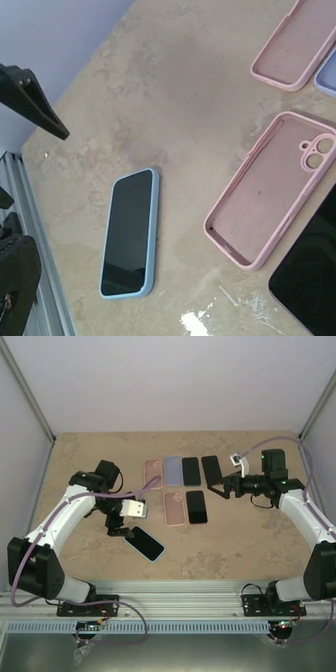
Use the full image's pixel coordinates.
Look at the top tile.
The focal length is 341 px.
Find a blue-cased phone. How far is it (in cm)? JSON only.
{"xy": [128, 231], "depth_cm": 40.7}
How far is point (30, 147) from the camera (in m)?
0.716
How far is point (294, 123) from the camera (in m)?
0.345
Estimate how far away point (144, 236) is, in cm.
38.7
